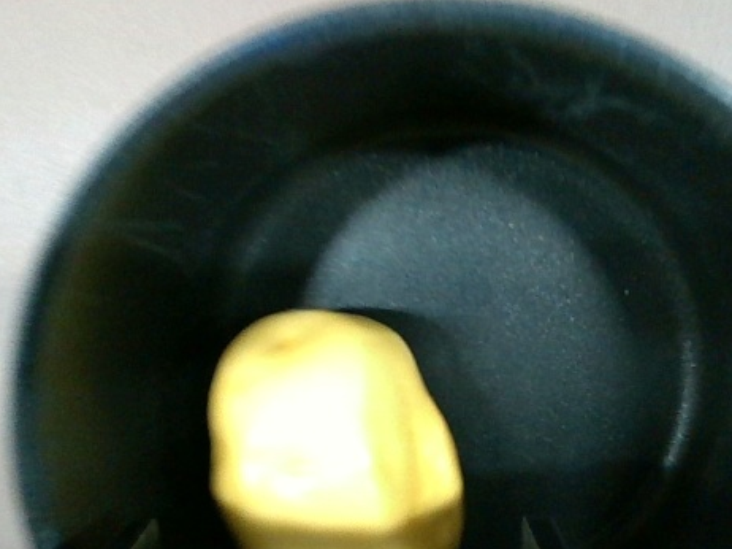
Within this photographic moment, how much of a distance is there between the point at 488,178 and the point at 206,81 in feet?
0.33

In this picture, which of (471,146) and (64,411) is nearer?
(64,411)

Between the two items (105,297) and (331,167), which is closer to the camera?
(105,297)

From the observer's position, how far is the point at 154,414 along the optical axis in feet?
0.57

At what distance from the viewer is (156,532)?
0.14m

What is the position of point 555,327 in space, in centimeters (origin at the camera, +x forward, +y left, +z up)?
(18.7, -5.9, -1.6)

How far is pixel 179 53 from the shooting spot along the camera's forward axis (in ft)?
0.69

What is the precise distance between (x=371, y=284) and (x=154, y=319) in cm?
6.8

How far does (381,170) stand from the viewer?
0.634 feet

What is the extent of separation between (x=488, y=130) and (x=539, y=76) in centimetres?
5.5

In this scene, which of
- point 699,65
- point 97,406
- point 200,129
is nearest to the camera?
point 200,129

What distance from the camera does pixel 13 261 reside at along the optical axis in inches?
9.08

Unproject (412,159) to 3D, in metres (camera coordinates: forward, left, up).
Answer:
(0.192, -0.015, 0.035)

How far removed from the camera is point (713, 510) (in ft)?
0.56

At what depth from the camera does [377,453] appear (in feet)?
0.49

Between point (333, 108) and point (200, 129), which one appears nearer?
point (200, 129)

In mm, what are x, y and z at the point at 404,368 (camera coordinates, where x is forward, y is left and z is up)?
(162, -10, -25)

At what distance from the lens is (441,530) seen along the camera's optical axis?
0.16 metres

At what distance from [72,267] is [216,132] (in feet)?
0.14

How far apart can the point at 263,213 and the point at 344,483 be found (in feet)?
0.28

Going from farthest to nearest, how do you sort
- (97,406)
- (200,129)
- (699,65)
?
(699,65)
(97,406)
(200,129)

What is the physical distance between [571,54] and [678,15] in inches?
3.52

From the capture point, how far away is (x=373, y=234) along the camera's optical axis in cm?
19.8
